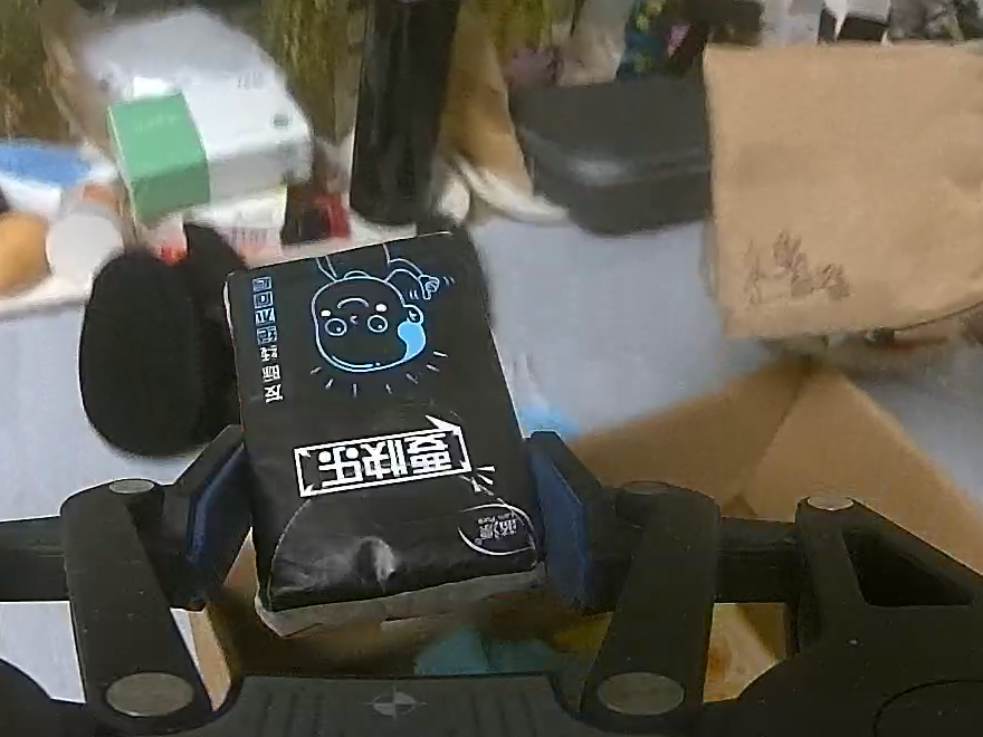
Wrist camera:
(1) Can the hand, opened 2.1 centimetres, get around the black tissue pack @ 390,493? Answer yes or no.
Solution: no
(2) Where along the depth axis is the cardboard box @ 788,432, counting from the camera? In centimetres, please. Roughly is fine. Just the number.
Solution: 33
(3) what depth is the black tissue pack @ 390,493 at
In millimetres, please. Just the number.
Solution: 128
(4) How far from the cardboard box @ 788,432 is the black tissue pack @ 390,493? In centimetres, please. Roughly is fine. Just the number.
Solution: 27
